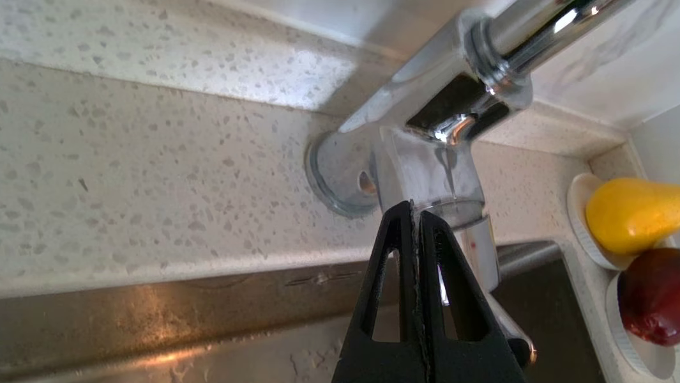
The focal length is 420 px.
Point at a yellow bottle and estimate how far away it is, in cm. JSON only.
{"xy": [641, 210], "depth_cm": 36.9}
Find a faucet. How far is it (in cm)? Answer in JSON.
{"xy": [394, 158], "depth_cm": 17.4}
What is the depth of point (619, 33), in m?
0.27
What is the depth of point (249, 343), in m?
0.37
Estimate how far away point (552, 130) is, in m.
0.36
